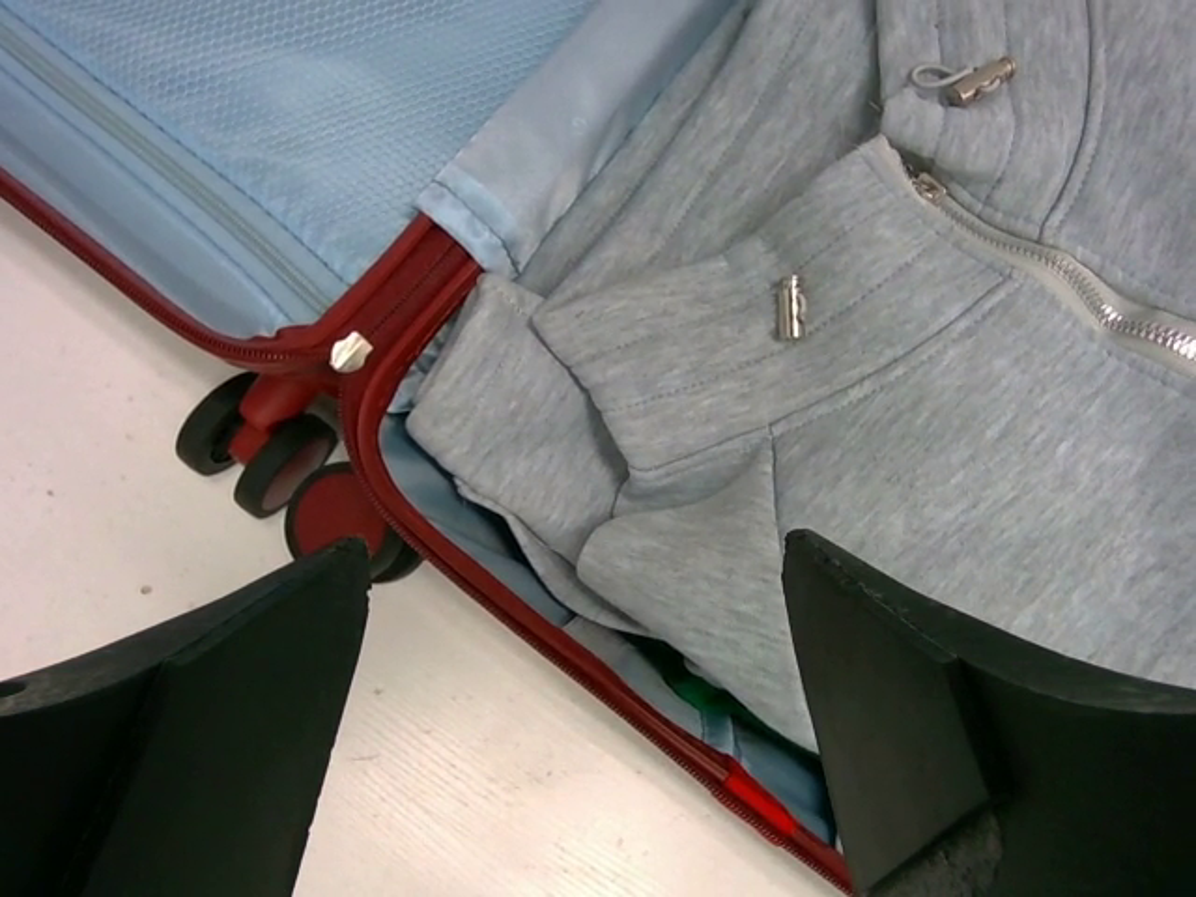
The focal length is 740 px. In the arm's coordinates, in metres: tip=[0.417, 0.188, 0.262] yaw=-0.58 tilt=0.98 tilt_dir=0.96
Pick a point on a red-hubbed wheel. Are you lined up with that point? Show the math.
Red-hubbed wheel: at (329, 509)
Spot straight below the gripper: (572, 540)
Offset right in the picture ≈ -0.110 m
Offset up in the picture ≈ 0.014 m
Picture right, in the arm's axes = (cos(yaw), sin(yaw)) = (cos(-0.58), sin(-0.58)) = (0.836, -0.548)
Picture up, in the arm's axes = (-sin(yaw), cos(yaw)) = (0.548, 0.836)
Move = offset right × picture right + offset up × picture up = -0.110 × (0.836, -0.548) + 0.014 × (0.548, 0.836) = (-0.084, 0.072) m
New position = tip + move = (0.417, 0.188) + (-0.084, 0.072) = (0.333, 0.260) m
Distance to move = √((-0.084)² + 0.072²) = 0.111 m
Lined up (within 0.02 m)? 0.111 ≥ 0.02, so no
